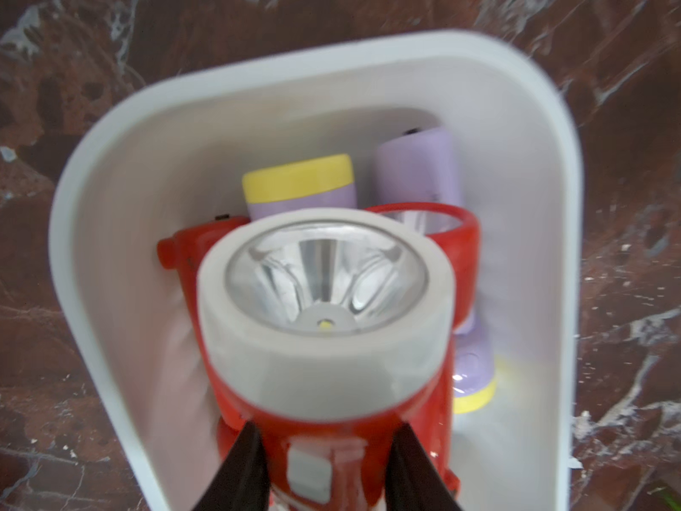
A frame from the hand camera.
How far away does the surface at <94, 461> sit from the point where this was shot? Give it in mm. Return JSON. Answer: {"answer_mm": 159}
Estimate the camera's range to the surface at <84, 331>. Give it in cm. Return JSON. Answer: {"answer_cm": 7.9}
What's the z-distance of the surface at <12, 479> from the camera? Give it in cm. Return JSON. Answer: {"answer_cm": 15.2}
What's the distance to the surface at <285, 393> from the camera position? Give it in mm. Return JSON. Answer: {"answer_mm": 62}
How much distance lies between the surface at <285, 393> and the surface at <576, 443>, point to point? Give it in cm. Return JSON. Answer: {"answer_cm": 27.7}
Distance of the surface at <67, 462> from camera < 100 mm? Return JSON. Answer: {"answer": false}
